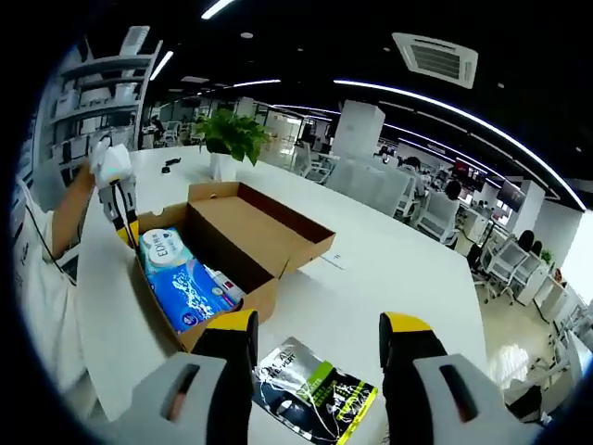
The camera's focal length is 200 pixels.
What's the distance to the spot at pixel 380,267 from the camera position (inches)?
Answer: 20.2 inches
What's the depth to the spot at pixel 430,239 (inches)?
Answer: 32.7 inches
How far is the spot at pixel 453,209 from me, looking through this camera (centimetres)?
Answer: 200.9 centimetres
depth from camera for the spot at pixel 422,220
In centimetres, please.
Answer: 239.0 centimetres
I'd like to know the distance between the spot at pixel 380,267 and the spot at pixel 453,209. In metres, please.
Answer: 2.222 metres
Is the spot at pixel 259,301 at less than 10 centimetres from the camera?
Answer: no
